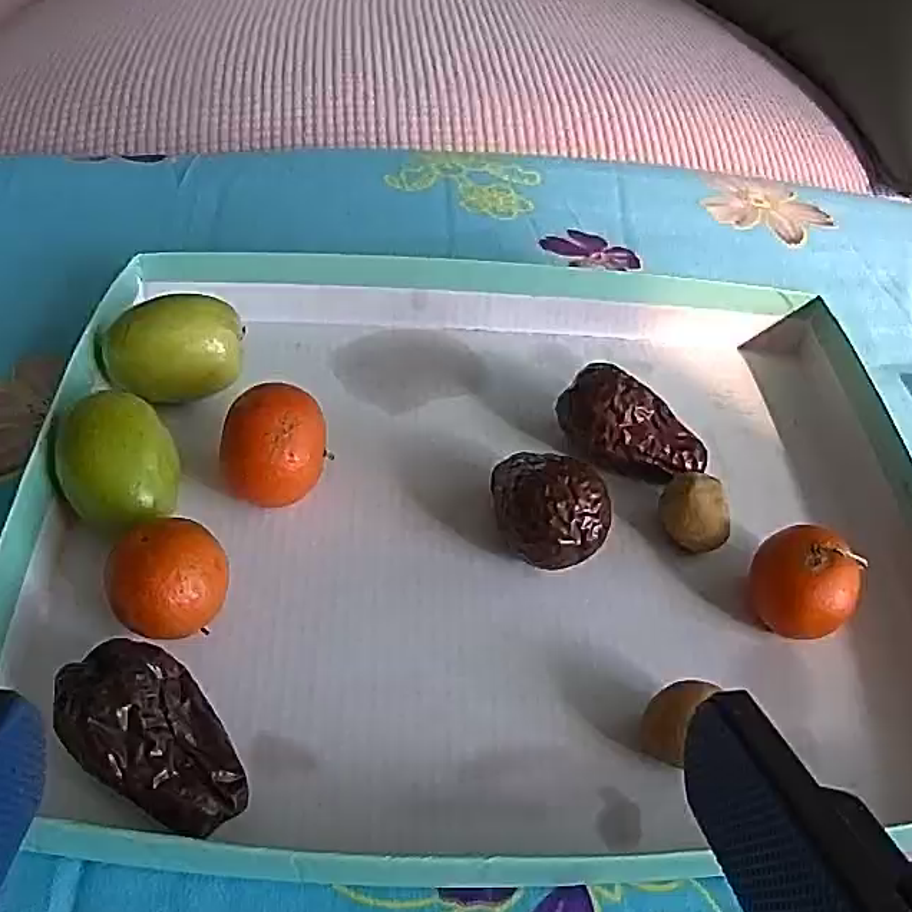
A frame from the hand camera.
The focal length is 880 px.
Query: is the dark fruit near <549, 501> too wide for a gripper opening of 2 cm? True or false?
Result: true
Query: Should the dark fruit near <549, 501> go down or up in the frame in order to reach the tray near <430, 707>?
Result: down
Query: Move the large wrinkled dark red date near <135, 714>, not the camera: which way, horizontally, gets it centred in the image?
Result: right
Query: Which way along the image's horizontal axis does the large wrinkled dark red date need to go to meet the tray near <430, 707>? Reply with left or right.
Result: right
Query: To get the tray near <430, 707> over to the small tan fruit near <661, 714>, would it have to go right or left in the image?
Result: right
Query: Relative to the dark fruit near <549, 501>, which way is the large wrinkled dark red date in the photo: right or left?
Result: left
